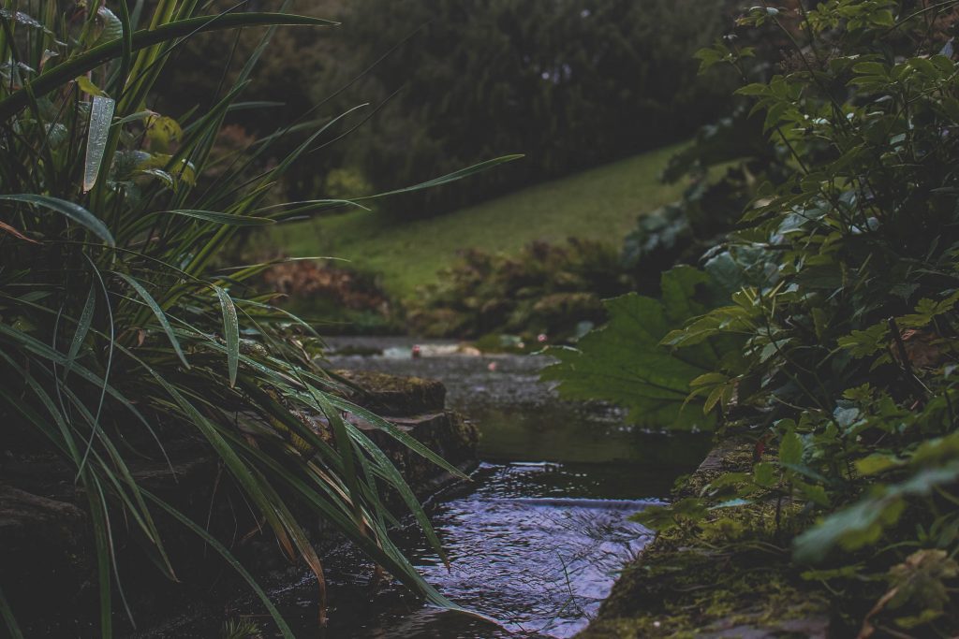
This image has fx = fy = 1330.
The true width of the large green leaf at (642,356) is 1.4 ft.
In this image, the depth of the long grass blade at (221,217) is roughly 7.0 ft.
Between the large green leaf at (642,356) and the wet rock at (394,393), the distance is 1.9 ft.
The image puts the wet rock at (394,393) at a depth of 9.6 ft.
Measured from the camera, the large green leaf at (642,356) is 10.0 ft away.
